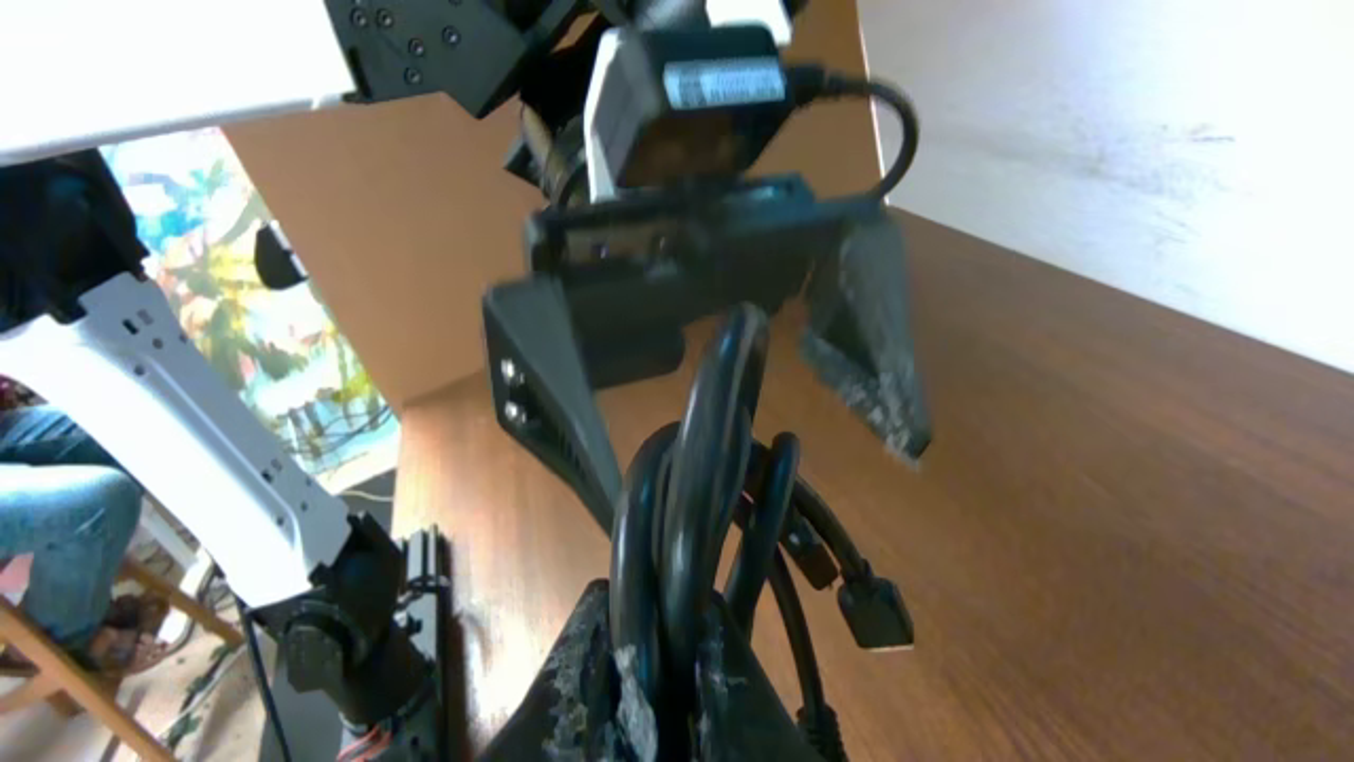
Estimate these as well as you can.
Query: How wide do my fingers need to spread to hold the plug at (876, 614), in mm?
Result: 14
